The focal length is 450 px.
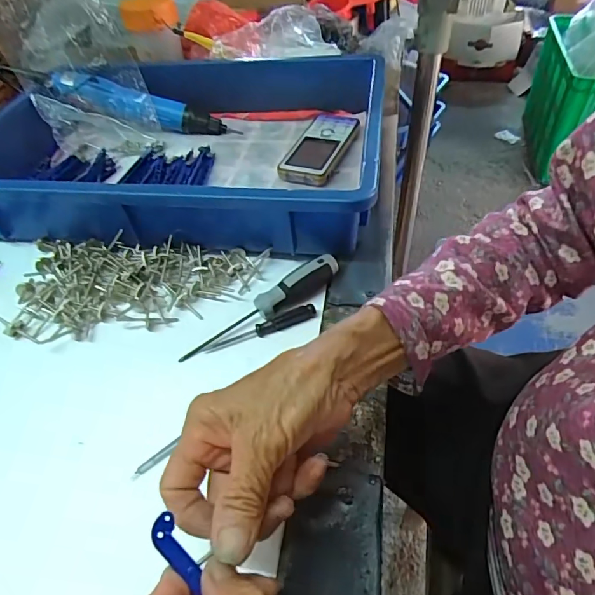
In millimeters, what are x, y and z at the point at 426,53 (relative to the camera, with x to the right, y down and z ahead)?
(212, -401, 740)

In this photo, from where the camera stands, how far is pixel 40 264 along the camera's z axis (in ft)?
1.412

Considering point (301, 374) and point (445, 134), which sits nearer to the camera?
point (301, 374)

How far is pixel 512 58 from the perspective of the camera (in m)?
2.368

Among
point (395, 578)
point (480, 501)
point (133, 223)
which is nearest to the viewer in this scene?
point (480, 501)

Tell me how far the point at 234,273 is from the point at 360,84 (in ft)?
1.036

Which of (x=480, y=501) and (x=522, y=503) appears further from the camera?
(x=480, y=501)

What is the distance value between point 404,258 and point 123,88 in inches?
28.31

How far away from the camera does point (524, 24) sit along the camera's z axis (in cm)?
228.7

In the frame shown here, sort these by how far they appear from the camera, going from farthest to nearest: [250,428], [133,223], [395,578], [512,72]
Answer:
1. [512,72]
2. [395,578]
3. [133,223]
4. [250,428]

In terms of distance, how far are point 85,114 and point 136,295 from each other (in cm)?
31.6

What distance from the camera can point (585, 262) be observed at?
28.0 centimetres

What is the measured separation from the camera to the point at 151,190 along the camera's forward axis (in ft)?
1.238

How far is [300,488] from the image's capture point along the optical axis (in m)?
0.225

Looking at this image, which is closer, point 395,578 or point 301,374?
point 301,374

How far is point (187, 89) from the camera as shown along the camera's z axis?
58.2cm

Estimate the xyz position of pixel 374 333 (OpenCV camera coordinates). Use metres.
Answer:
(0.043, 0.020, 0.249)

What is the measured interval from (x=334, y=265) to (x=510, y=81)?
8.545ft

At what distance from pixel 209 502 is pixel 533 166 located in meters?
1.999

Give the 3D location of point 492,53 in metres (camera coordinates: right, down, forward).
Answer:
(1.013, -1.263, 2.337)

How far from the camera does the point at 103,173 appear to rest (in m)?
0.538

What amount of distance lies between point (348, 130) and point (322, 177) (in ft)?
0.300

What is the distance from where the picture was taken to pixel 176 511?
0.220 metres
